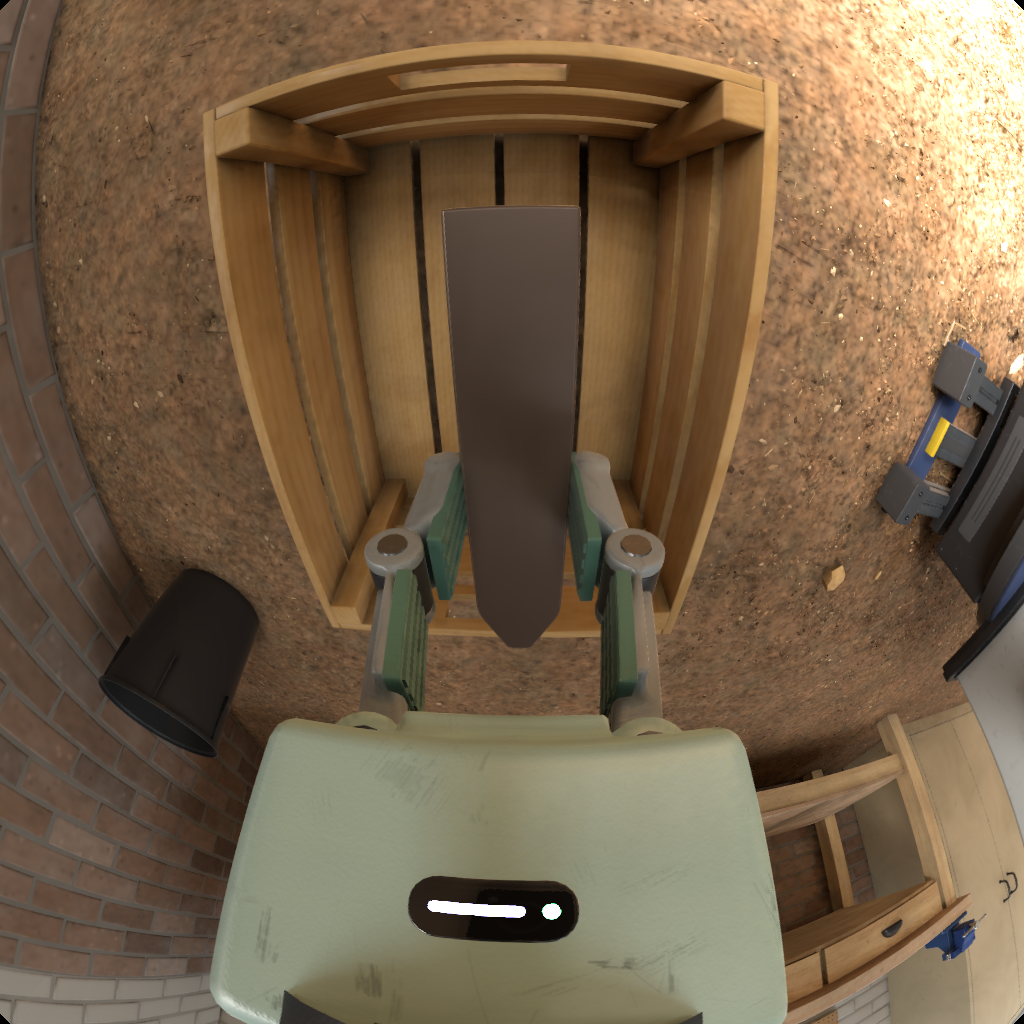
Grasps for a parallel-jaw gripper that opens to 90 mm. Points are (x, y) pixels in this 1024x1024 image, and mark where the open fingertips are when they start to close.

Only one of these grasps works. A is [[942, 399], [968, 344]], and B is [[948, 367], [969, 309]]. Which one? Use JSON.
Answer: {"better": "A", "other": "slips"}

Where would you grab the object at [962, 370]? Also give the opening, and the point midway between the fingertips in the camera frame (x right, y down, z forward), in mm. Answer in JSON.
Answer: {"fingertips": [[949, 402], [970, 347]], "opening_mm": 85, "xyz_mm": [600, -183, 331]}

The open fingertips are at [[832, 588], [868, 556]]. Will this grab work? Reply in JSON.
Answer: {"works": false, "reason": "misses"}

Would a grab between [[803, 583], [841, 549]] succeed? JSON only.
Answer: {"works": false, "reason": "misses"}

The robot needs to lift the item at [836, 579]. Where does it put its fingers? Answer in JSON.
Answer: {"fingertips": [[813, 590], [849, 557]]}

